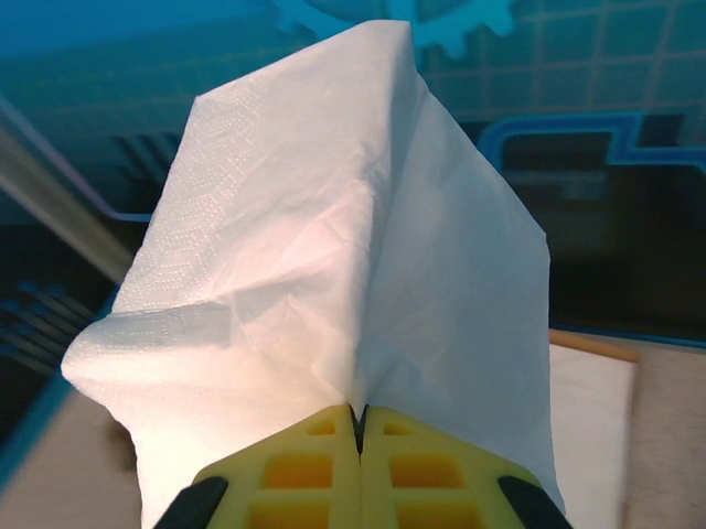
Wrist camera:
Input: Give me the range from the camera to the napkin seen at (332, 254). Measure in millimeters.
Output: 98 millimeters.
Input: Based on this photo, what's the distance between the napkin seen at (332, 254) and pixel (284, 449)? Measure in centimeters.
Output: 4.3 centimeters.
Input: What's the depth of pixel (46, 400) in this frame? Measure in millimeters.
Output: 699 millimeters.
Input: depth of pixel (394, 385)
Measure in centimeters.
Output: 10.3 centimeters.
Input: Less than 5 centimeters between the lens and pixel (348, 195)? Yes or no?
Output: No.
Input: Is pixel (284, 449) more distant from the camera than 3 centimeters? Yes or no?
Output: Yes.
